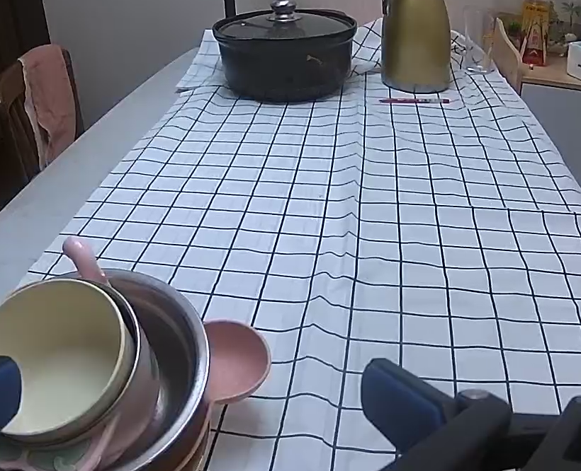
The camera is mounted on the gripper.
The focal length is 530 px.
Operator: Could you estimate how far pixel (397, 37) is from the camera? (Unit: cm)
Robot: Depth: 93.1 centimetres.
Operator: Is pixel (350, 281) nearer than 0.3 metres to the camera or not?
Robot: No
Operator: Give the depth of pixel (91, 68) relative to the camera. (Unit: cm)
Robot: Roughly 145.6 centimetres.
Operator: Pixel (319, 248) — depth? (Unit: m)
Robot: Roughly 0.562 metres.
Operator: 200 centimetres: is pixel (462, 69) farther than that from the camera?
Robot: No
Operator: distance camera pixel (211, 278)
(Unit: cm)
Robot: Around 52.5 centimetres.
